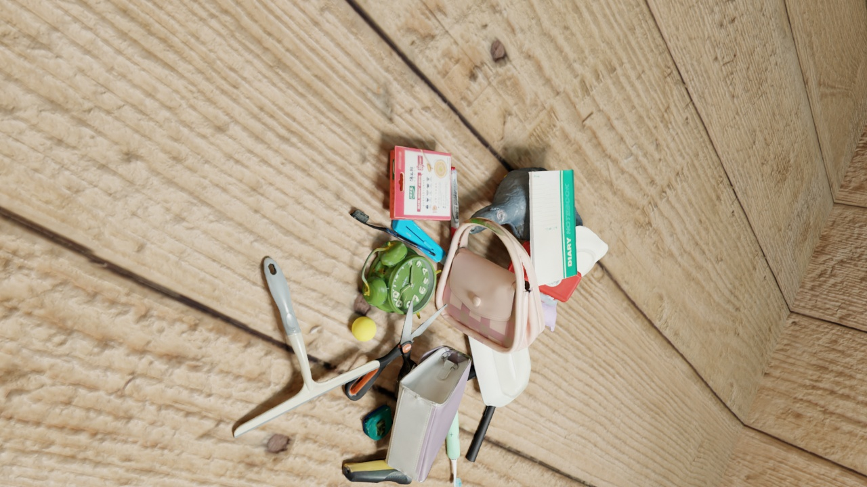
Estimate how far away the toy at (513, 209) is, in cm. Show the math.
Opposite edges: (543, 168), (512, 232)
Real size across the view ≈ 13.8 cm
Size in pixels = √((543 − 512)² + (232 − 168)²) = 71 px
Focal length ≈ 620 px
Distance = focal length × real size ÷ size in pixels = 620 × 13.8 ÷ 71 = 120.5 cm
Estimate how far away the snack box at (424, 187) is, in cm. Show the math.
Opposite edges: (420, 149), (420, 219)
Real size across the view ≈ 11.5 cm
Size in pixels = 219 − 149 = 70 px
Distance = focal length × real size ÷ size in pixels = 620 × 11.5 ÷ 70 = 101.9 cm
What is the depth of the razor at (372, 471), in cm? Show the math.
Opposite edges: (342, 473), (408, 476)
Real size across the view ≈ 11.8 cm
Size in pixels = √((408 − 342)² + (476 − 473)²) = 66 px
Distance = focal length × real size ÷ size in pixels = 620 × 11.8 ÷ 66 = 110.8 cm
